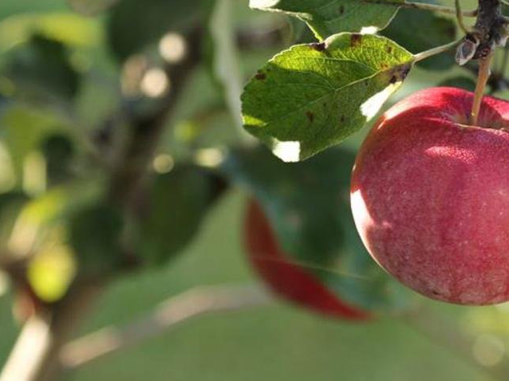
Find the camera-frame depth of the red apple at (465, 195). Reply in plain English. Maybe 55.2 centimetres.
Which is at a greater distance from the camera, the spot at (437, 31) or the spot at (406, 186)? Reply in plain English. The spot at (437, 31) is deeper.
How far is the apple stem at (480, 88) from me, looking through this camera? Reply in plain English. Maybe 57.5 centimetres.
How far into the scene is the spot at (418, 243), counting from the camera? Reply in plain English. 55.5 centimetres.
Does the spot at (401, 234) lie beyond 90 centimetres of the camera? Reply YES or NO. NO
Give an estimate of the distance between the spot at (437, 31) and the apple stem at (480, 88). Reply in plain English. Around 8.9 centimetres.
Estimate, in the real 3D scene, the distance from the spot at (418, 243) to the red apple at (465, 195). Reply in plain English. It comes to 2.1 centimetres.
